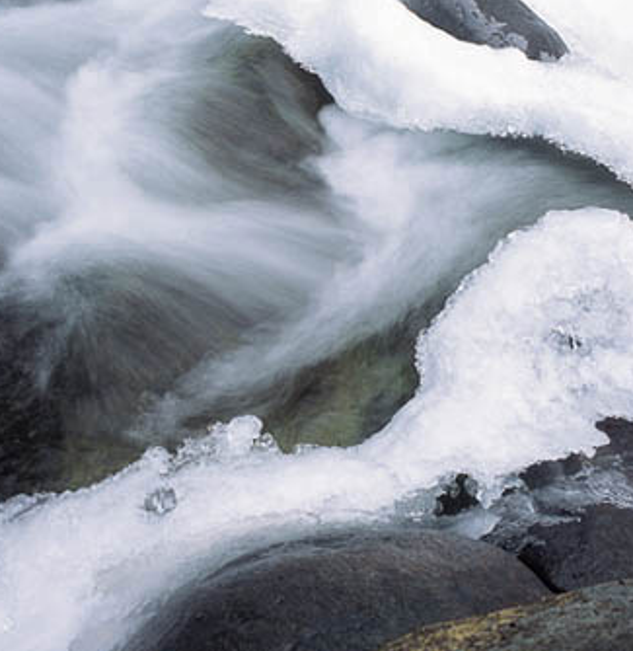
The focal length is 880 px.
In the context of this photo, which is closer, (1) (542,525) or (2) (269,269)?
(1) (542,525)

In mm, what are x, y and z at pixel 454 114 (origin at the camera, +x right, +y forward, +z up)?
(933, 5851, 1428)

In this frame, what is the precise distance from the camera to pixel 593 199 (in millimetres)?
5428

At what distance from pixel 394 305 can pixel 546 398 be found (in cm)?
102

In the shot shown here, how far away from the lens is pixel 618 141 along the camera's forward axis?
5.72 meters

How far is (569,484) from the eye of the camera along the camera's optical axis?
141 inches

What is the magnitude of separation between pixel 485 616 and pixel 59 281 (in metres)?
2.97

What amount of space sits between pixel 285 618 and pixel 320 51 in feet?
15.2

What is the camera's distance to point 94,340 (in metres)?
4.12

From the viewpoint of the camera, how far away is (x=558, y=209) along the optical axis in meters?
5.30

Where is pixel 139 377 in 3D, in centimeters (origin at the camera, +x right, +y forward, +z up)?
(-81, 407, -23)

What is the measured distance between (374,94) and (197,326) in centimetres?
242

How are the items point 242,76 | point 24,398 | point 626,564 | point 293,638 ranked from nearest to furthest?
point 293,638, point 626,564, point 24,398, point 242,76

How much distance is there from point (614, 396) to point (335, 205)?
85.8 inches

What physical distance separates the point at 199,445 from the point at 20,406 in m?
0.78

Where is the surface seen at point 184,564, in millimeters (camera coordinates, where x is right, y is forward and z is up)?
(-473, 3217, -844)

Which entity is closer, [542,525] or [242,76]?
[542,525]

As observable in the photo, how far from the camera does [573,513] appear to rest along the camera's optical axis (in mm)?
3318

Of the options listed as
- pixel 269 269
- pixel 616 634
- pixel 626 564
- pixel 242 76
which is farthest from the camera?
pixel 242 76

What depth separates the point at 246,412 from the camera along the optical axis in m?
4.02

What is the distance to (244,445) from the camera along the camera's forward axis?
3.82 meters

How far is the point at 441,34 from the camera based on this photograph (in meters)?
6.16

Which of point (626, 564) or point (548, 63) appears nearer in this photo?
point (626, 564)
